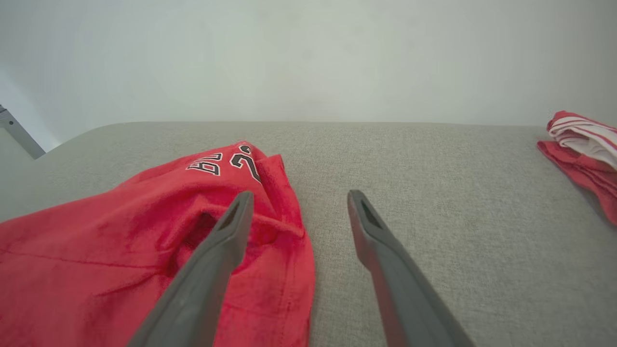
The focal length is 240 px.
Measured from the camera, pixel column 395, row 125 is 32.9 cm away.
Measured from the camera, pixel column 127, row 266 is 13.1 cm away.
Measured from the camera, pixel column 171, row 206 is 14.2 cm away.
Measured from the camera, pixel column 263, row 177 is 17.9 cm away.
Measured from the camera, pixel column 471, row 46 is 36.6 cm away.
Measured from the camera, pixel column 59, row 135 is 84.7 cm away.
